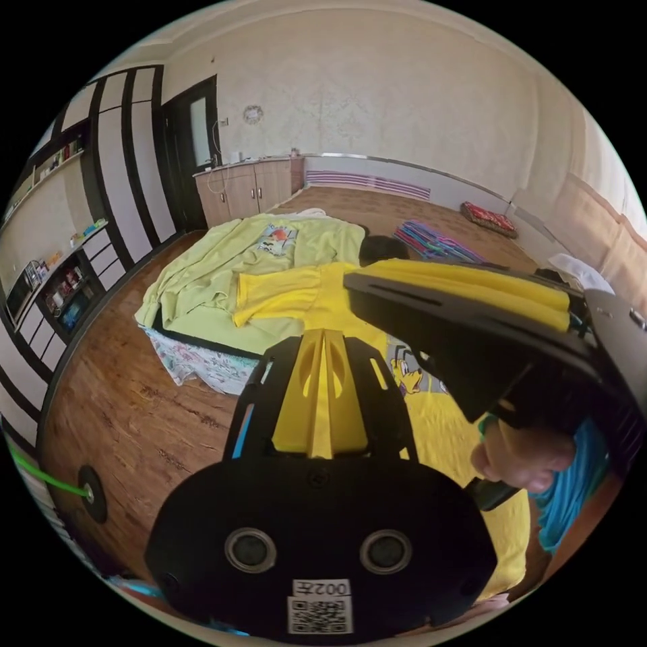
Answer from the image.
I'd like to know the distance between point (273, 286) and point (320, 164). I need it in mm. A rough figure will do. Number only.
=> 2300
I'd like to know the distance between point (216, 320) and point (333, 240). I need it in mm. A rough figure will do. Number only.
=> 465
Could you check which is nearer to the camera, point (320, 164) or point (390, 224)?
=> point (390, 224)
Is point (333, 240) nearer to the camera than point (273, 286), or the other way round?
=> point (273, 286)
